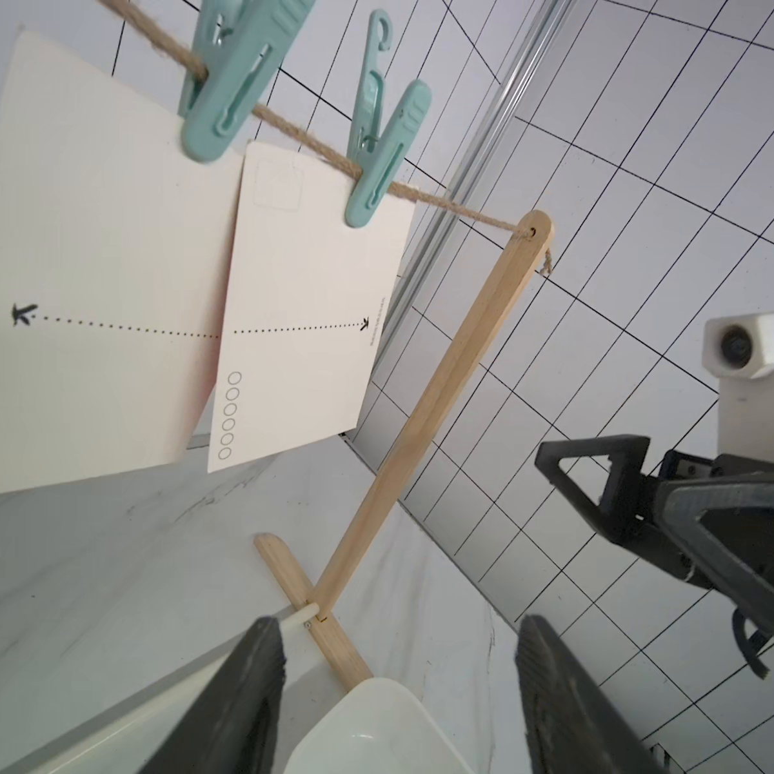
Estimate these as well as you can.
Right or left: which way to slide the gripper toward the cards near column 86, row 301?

Left.

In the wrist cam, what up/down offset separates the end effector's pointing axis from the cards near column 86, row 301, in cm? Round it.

Up 5 centimetres.

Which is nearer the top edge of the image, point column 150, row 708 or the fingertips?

The fingertips.

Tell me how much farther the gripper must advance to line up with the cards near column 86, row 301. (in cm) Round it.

8 centimetres.

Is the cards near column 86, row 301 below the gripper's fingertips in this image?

No.

